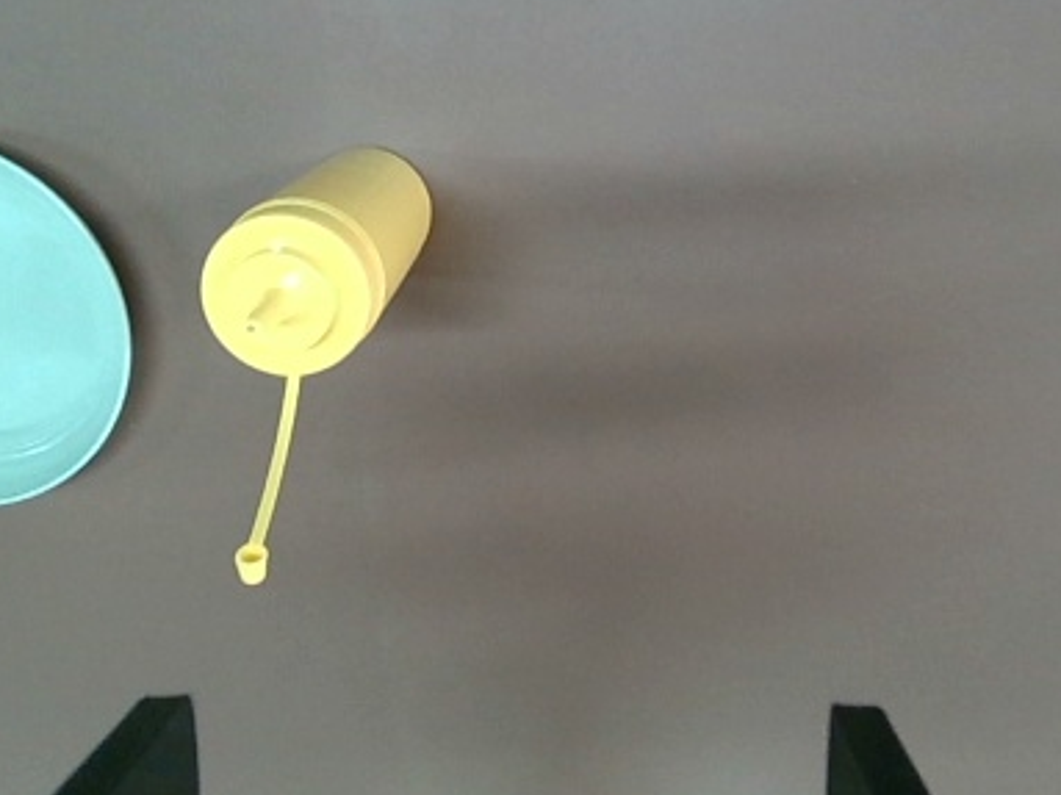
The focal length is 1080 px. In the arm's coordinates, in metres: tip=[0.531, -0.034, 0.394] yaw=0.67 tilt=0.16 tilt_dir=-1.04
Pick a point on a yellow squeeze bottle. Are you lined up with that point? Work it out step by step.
Yellow squeeze bottle: pixel (300, 278)
Spot straight below the gripper: (581, 241)
Gap right in the image ≈ -0.095 m
Gap up in the image ≈ 0.019 m (measured parallel to the ground, though from here the point appears below the landing spot)
Image right, in the arm's axes = (cos(yaw), sin(yaw)) = (cos(0.67), sin(0.67)) = (0.784, 0.621)
Image up, in the arm's axes = (-sin(yaw), cos(yaw)) = (-0.621, 0.784)
Move = gap right × image right + gap up × image up = -0.095 × (0.784, 0.621) + 0.019 × (-0.621, 0.784) = (-0.086, -0.044) m
Goal = tip + move = (0.531, -0.034) + (-0.086, -0.044) = (0.445, -0.078) m
Length of the move = √((-0.086)² + (-0.044)²) = 0.097 m
Lined up (within 0.02 m)? 0.097 ≥ 0.02, so no
